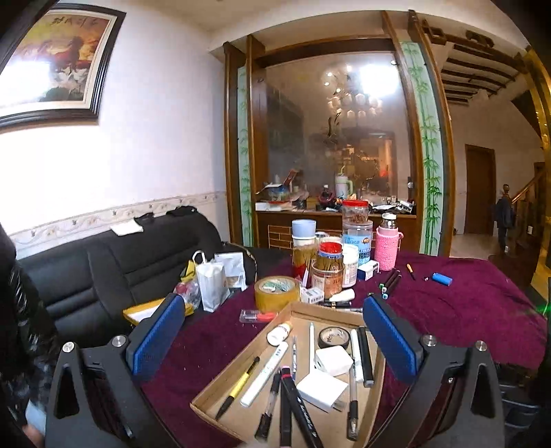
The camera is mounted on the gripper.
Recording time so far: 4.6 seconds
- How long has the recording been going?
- The recording has been going for 4.6 seconds.
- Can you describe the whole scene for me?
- A shallow cardboard box holding pens, markers and rolls of tape sits on a table with a dark maroon cover, with jars, a pink bottle and other small items behind it. Two blue gripper fingers reach in from the bottom of the view. Around the table are a black sofa, a framed picture on a white wall, and a wooden-framed area with a large mirror or glass panel.
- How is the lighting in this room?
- Bright, with some glare
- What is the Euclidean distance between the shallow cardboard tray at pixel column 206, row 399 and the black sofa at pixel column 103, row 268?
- 96.3 centimetres
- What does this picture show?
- It shows a robot-style gripper with blue fingers in front of a box of stationery on a maroon-covered table in a living space.
